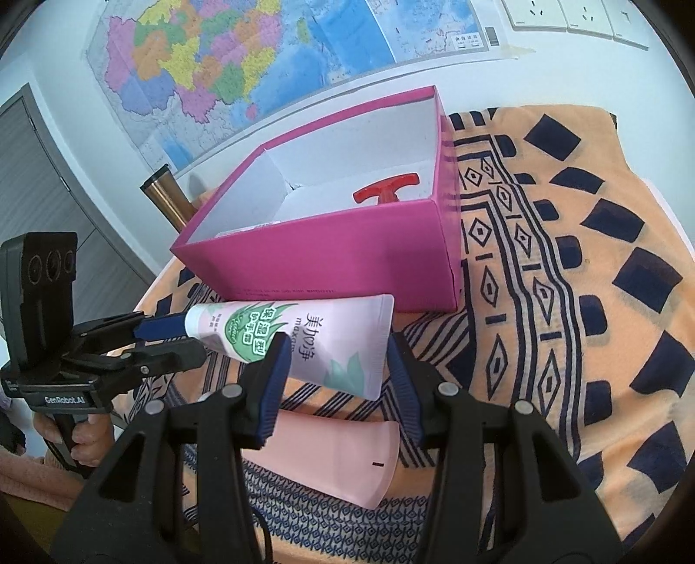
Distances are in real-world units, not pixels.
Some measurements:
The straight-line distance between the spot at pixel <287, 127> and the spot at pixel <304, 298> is 33.5 cm.
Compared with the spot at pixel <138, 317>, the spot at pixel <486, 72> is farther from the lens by 6.2 cm.
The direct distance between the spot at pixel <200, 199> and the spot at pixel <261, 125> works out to 28.6 cm.
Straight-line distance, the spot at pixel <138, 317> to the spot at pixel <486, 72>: 46.5 cm.
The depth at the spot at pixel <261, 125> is 42.9 cm.
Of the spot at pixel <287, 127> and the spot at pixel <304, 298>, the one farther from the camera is the spot at pixel <287, 127>.
